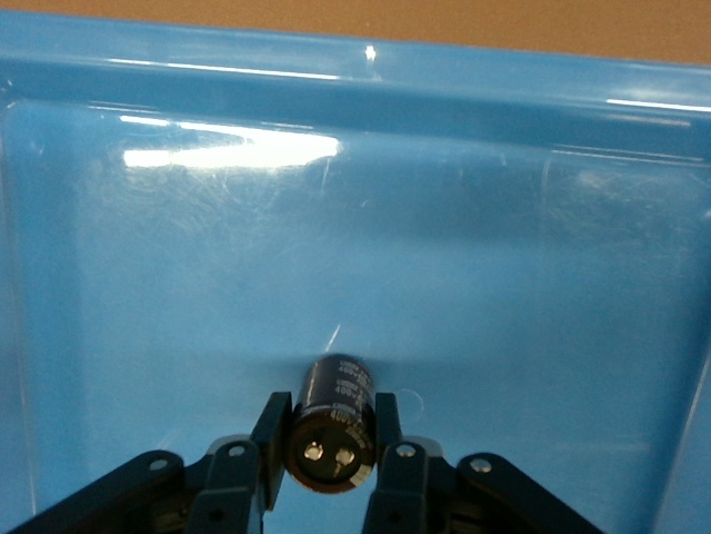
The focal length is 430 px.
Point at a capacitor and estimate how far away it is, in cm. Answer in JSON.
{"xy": [329, 455], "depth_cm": 13.5}
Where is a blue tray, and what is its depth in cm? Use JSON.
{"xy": [236, 206], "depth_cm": 16.8}
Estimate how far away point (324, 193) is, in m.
0.164
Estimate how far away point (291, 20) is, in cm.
15.3
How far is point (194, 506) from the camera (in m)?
0.090
